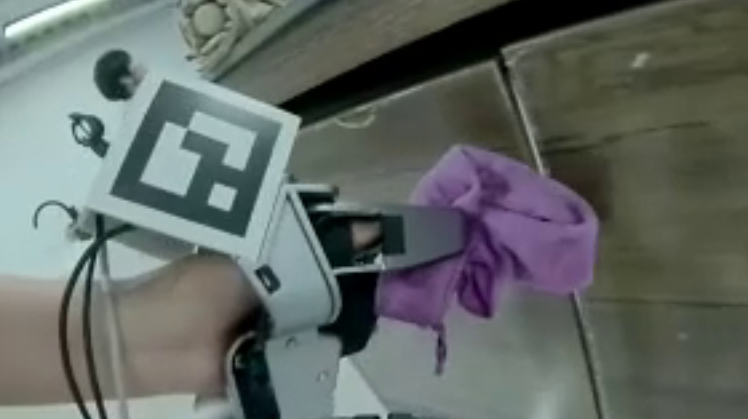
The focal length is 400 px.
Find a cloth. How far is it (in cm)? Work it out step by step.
Location: (503, 230)
Edges: (422, 327), (549, 180)
Size in the image = √((549 − 422)² + (327 − 180)²) = 194 px
Real size ≈ 11.4 cm
Depth = focal length × real size ÷ size in the image = 400 × 11.4 ÷ 194 = 23.5 cm
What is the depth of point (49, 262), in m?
3.90
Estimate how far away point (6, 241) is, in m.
3.59
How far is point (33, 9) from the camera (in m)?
2.86
